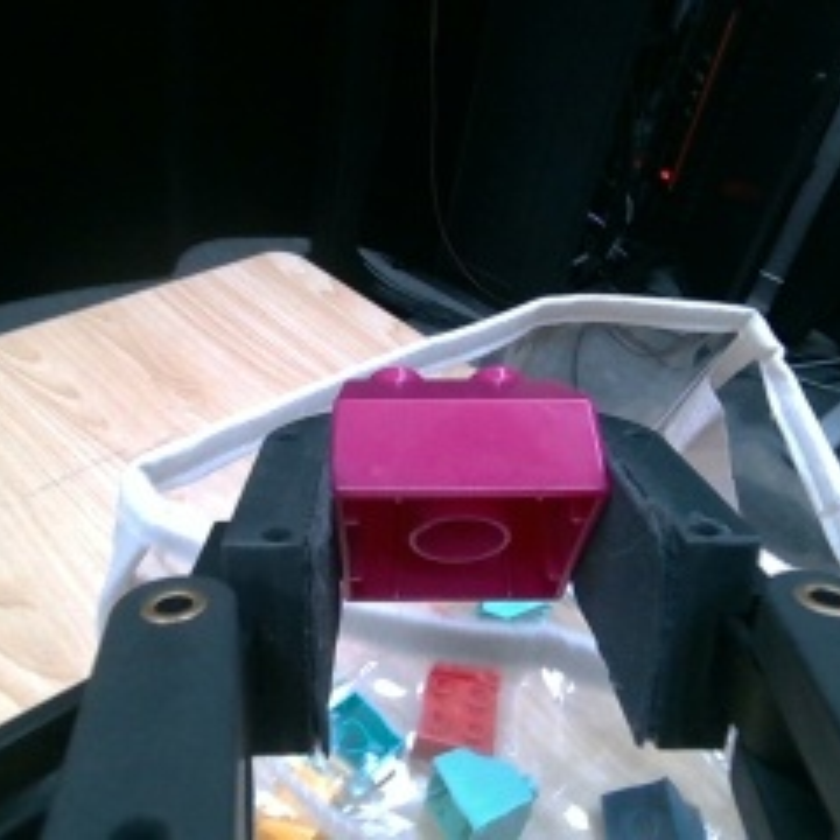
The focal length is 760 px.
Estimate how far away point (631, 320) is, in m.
0.251
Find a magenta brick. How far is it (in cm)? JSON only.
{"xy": [463, 495], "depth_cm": 8.9}
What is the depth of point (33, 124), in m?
1.247
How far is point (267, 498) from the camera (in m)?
0.080
